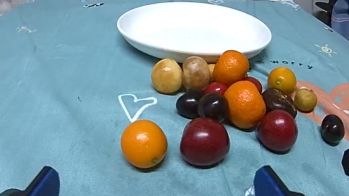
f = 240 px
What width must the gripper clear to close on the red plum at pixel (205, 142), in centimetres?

4.0 centimetres

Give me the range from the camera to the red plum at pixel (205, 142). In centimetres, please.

17.6 centimetres

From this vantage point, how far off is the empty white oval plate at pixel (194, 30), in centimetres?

41.8 centimetres

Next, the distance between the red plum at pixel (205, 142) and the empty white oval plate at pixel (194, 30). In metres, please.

0.291 metres

